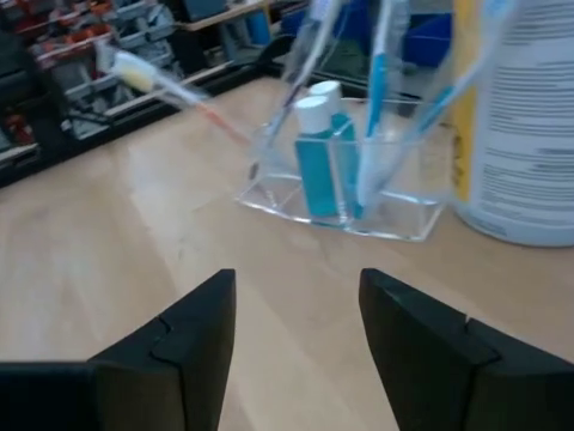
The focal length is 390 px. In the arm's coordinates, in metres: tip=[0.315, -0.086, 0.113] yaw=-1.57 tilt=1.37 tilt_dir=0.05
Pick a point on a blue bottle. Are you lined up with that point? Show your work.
Blue bottle: at (312, 113)
Spot straight below the gripper: below the image
Error right in the image ≈ 0.022 m
Error up in the image ≈ 0.181 m
Image right, in the arm's axes = (cos(yaw), sin(yaw)) = (cos(-1.57), sin(-1.57)) = (0.001, -1.000)
Image up, in the arm's axes = (-sin(yaw), cos(yaw)) = (1.000, 0.001)
Move = error right · image right + error up · image up = 0.022 · (0.001, -1.000) + 0.181 · (1.000, 0.001) = (0.181, -0.022) m
Goal = tip + move = (0.315, -0.086) + (0.181, -0.022) = (0.496, -0.108) m
Distance to move = √(0.181² + (-0.022)²) = 0.182 m
Lined up (within 0.02 m)? 0.182 ≥ 0.02, so no
